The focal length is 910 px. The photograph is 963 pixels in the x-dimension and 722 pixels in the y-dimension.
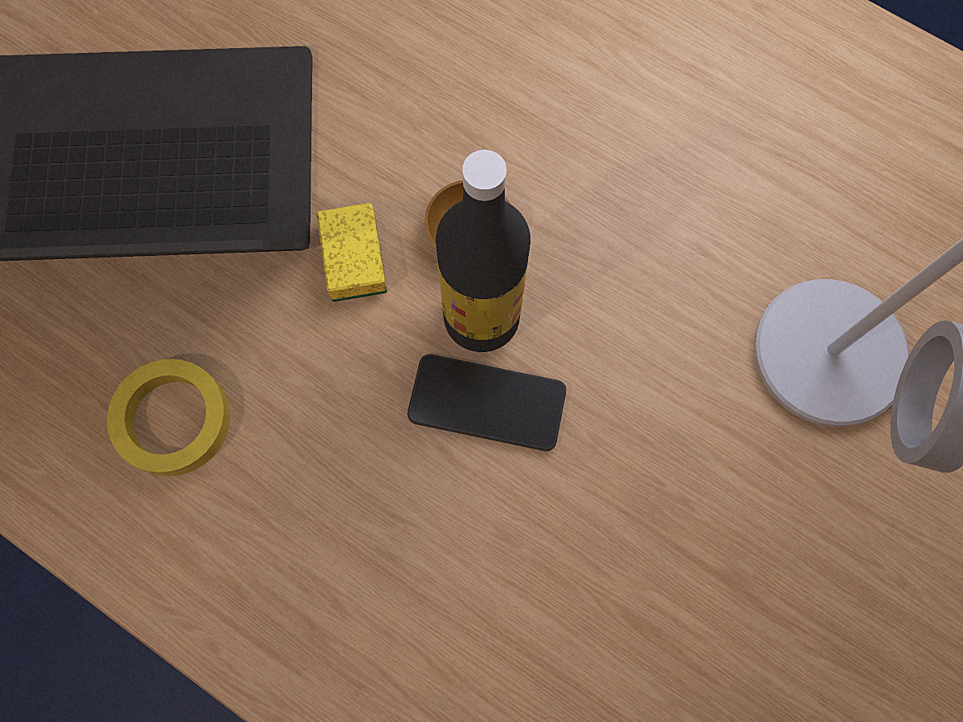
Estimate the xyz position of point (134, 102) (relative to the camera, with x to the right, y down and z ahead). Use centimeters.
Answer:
(-36.6, -27.3, 95.7)

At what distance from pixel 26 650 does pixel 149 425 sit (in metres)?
0.908

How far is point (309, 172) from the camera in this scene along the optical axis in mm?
937

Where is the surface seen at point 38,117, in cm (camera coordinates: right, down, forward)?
(-46.4, -25.5, 95.1)

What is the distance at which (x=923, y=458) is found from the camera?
1.881 ft

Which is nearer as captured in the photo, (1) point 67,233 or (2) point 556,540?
(2) point 556,540

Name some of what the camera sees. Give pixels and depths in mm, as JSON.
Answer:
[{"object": "bottle", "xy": [482, 258], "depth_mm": 695}, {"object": "phone", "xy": [487, 402], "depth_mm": 871}]

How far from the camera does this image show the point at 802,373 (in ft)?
2.871

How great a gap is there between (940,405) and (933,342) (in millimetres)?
311

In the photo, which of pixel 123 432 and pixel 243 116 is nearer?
pixel 123 432

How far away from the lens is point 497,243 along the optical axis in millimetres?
686

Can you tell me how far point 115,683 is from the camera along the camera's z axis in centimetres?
152.0

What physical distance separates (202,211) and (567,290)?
1.242ft

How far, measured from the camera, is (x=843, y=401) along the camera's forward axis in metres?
0.868

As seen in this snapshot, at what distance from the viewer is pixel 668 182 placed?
947 mm

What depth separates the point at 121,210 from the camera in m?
0.921

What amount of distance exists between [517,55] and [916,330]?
50.4 centimetres

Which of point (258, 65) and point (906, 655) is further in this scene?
point (258, 65)
